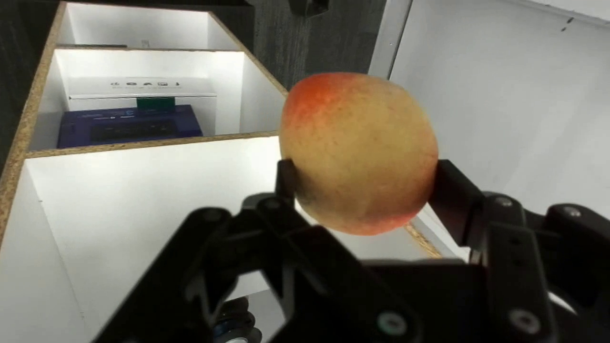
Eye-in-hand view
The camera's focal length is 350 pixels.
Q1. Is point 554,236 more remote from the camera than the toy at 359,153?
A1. No

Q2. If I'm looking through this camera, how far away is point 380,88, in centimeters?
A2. 16cm

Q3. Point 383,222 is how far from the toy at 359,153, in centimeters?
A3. 3cm

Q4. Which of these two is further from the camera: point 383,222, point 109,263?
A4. Point 109,263

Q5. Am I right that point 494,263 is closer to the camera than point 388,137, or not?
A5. Yes

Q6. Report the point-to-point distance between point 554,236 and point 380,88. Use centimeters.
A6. 9cm

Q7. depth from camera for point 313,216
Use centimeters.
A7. 16cm

